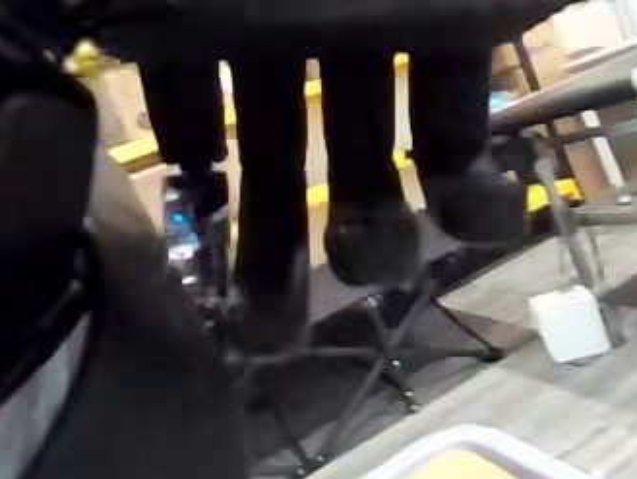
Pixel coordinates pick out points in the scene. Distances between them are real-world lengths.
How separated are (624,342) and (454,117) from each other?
5.481ft

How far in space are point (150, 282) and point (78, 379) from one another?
1.6 cm

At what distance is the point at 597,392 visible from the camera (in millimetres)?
1437

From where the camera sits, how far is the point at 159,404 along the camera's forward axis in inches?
2.67

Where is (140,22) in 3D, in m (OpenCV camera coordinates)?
(-0.019, -0.023, 0.060)

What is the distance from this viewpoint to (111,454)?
63mm

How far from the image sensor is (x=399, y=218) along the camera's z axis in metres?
0.121

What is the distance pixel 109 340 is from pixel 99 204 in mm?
16

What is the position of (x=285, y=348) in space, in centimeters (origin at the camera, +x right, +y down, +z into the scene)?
(-0.6, 2.1, 11.3)

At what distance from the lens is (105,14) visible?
5.7 cm

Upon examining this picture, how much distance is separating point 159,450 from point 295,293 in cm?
4.8

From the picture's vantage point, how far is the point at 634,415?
131.7 cm

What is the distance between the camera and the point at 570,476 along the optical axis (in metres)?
0.368

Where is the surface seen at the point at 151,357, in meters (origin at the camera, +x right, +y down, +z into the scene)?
(-0.019, 0.014, 0.067)

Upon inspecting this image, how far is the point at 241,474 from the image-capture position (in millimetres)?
80

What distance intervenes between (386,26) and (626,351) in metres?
1.681

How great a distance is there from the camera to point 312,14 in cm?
5.9
